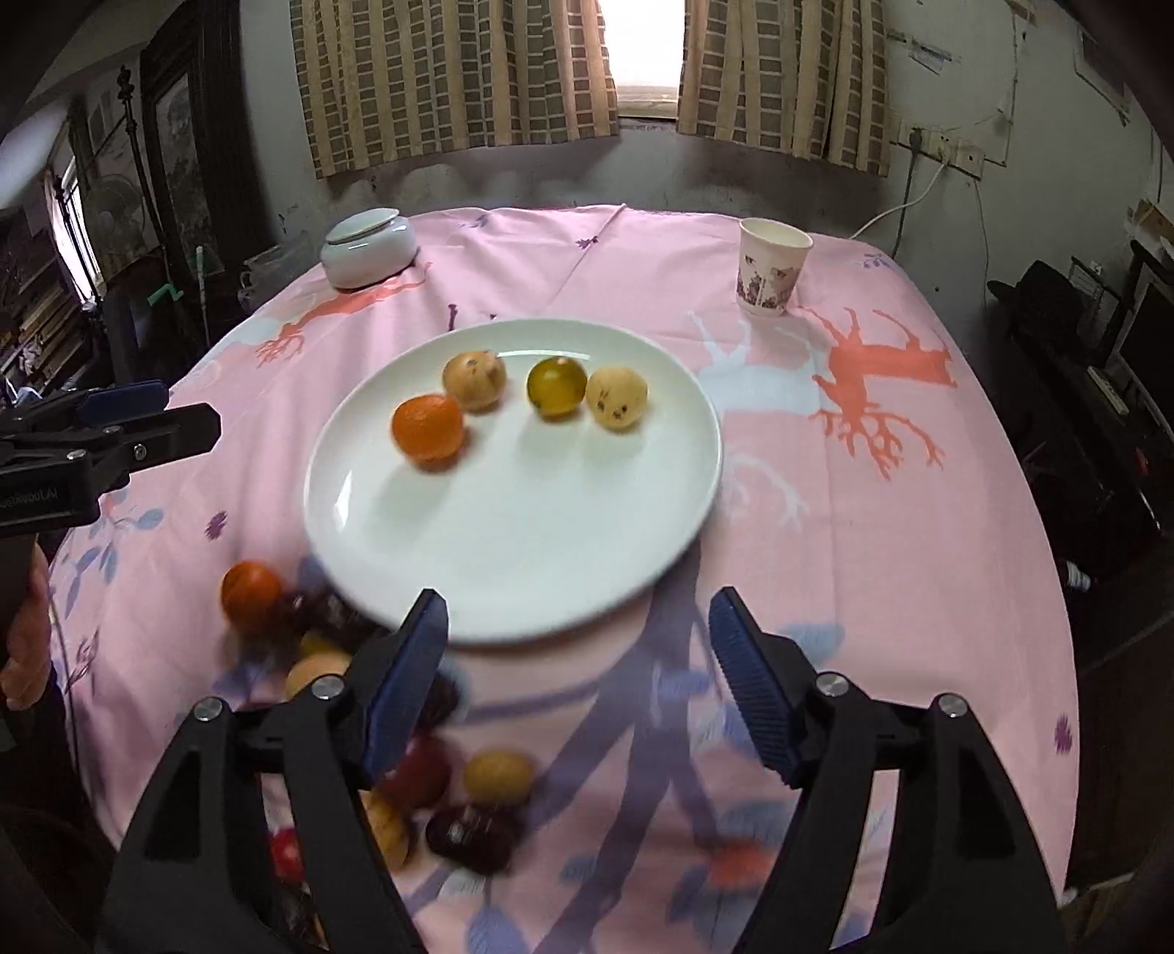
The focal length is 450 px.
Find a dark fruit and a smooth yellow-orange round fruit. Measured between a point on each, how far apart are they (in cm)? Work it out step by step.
Dark fruit: pixel (470, 836), depth ≈ 13.0 cm
Smooth yellow-orange round fruit: pixel (430, 422), depth ≈ 25.9 cm
Difference in the image plane ≈ 17.8 cm
Depth difference = 25.9 − 13.0 = 12.9 cm
Total distance = √(difference in the image plane² + depth difference²) = √(17.8² + 12.9²) = 22.0 cm
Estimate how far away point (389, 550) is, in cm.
24.4
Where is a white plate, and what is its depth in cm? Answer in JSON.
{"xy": [548, 525], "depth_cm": 25.1}
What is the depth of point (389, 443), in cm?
29.9
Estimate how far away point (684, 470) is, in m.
0.25
